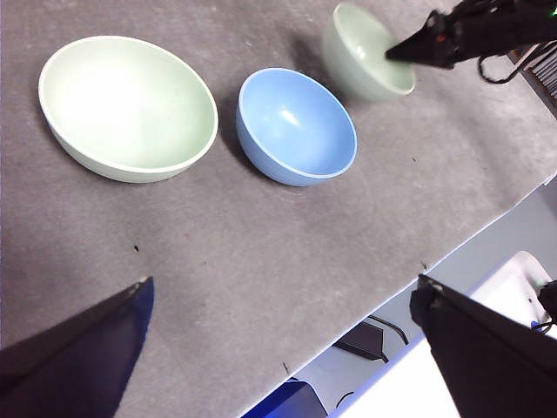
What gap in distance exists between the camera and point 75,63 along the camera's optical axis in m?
0.33

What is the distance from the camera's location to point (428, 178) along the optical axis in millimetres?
560

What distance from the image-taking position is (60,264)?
0.30m

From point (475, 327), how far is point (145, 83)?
370 mm

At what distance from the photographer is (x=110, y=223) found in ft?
1.07

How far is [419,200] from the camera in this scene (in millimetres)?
526

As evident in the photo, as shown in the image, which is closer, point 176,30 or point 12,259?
point 12,259

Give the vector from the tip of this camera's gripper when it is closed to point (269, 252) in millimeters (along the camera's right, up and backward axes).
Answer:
(-15, -15, -251)

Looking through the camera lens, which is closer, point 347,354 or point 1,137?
point 347,354

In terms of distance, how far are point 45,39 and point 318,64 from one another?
0.33 meters

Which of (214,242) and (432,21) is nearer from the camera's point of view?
(214,242)

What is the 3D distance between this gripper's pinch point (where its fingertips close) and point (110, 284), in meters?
0.22

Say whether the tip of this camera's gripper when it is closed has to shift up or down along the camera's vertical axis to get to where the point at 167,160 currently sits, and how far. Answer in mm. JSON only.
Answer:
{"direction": "up", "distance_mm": 72}

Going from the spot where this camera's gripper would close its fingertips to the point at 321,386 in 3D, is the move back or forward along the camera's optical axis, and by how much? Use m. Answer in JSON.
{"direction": "back", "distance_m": 0.059}

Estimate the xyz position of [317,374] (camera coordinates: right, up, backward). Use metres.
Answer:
(0.006, -0.032, -0.076)

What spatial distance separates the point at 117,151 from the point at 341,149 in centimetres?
22.8

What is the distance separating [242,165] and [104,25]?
207 mm

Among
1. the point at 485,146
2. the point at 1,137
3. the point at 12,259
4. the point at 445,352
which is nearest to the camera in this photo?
the point at 445,352

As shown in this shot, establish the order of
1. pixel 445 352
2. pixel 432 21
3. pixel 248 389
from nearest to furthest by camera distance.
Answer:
pixel 248 389 → pixel 445 352 → pixel 432 21

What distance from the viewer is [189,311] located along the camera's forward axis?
0.32 meters

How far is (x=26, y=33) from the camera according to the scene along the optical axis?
373 mm

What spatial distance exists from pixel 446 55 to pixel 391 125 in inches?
5.28

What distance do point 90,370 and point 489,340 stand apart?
0.267ft

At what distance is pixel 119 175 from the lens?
1.011 ft

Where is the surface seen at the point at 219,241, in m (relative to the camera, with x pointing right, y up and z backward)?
(-0.060, -0.030, -0.365)

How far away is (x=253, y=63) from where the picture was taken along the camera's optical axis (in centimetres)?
50.1

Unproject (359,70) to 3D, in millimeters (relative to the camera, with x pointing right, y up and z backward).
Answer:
(86, 160, -454)
